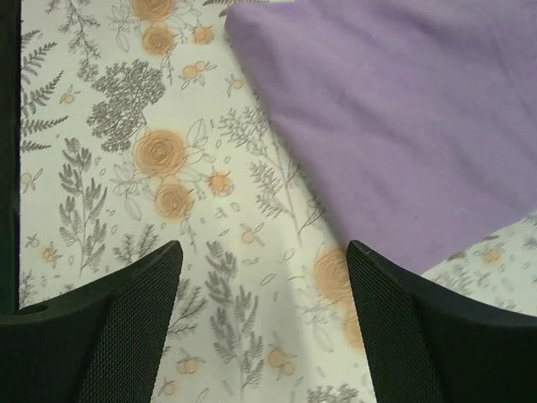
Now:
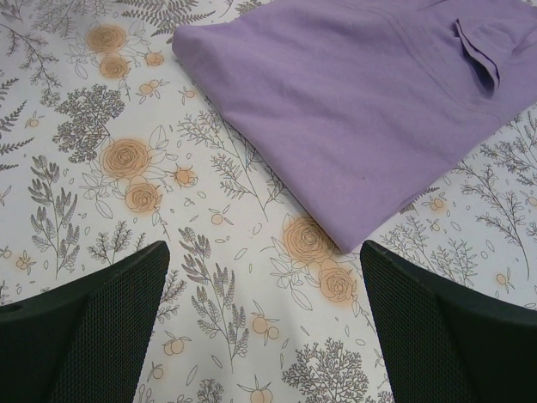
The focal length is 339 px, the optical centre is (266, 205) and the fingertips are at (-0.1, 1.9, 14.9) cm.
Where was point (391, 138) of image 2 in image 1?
[456, 174]
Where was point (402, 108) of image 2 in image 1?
[478, 138]
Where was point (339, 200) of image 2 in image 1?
[383, 238]
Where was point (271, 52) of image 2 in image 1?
[336, 45]
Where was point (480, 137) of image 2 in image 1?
out of view
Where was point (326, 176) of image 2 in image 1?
[373, 208]
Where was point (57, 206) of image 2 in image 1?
[86, 198]
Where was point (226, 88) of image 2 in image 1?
[278, 87]
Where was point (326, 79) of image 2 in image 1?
[396, 90]
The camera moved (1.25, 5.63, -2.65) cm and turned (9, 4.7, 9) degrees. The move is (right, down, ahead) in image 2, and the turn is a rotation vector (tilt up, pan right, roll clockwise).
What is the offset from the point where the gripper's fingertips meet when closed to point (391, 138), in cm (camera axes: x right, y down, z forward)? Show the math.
Match in image 1: (456, 174)
Lens distortion: small
Without the rotation = (456, 174) rotated by (-9, -4.7, -9) degrees = (417, 202)
Disparity in y = 202 - 138 = 64 px
Pixels from centre = 202 - 205 = -3 px
Depth = (focal length · move down - pixels from centre · move ahead) / disparity = (339 · 5.63 - (-3) · (-2.65)) / 64 = (1908.57 - 7.95) / 64 = 1900.62 / 64 = 29.7 cm
Right of the camera = (x - centre x) · depth / focal length = (391 - 266) · 29.7 / 339 = 11.0 cm
Down from the camera = (y - centre y) · depth / focal length = (138 - 205) · 29.7 / 339 = -5.9 cm
Offset = (right, down, depth) - fingertips = (11.0, -5.9, 29.7) - (-0.1, 1.9, 14.9) = (11.1, -7.8, 14.8) cm
Between the fingers? no
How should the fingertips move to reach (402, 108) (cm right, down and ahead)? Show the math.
Match in image 1: (478, 138)
Lens distortion: small
Without the rotation = (478, 138) rotated by (-9, -4.7, -9) degrees = (429, 166)
Disparity in y = 166 - 108 = 58 px
Pixels from centre = 166 - 205 = -39 px
Depth = (focal length · move down - pixels from centre · move ahead) / disparity = (339 · 5.63 - (-39) · (-2.65)) / 58 = (1908.57 - 103.35) / 58 = 1805.22 / 58 = 31.1 cm
Right of the camera = (x - centre x) · depth / focal length = (402 - 266) · 31.1 / 339 = 12.5 cm
Down from the camera = (y - centre y) · depth / focal length = (108 - 205) · 31.1 / 339 = -8.9 cm
Offset = (right, down, depth) - fingertips = (12.5, -8.9, 31.1) - (-0.1, 1.9, 14.9) = (12.6, -10.8, 16.2) cm
Between the fingers? no
